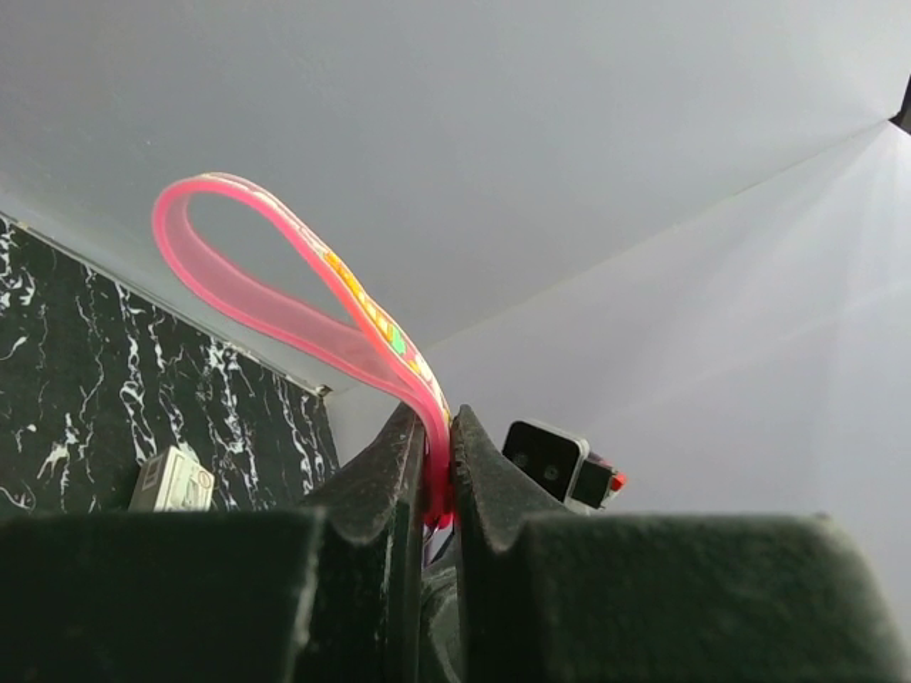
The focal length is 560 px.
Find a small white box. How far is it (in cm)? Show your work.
Location: (175, 483)
Edge pixels: (138, 478), (212, 478)
Apparent size = 212 − 138 = 74 px
True size ≈ 5.9 cm
Distance = focal length × true size / apparent size = 560 × 5.9 / 74 = 44.6 cm
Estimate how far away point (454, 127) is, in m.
0.601
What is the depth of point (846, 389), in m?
0.688
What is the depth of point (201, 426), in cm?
58.4
